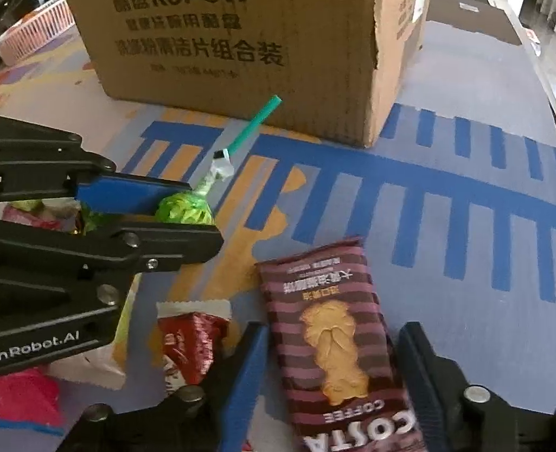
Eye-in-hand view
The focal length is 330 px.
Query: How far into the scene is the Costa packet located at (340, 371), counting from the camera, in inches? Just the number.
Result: 4.2
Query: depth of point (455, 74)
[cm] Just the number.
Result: 21.0
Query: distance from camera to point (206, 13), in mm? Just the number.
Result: 138
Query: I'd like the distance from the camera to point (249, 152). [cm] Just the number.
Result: 18.2
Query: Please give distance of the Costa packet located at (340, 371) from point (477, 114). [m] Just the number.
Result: 0.180
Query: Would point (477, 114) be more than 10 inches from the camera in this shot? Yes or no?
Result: No.
